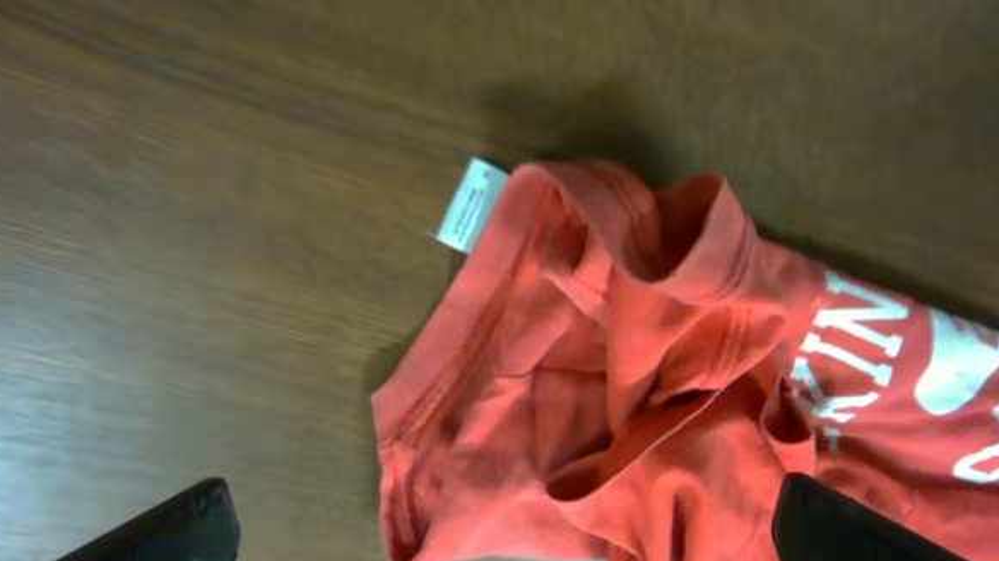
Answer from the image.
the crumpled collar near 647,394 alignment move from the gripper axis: 5 cm to the right, 5 cm down.
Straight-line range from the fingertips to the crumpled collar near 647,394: 12 cm.
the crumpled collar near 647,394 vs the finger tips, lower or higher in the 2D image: Higher.
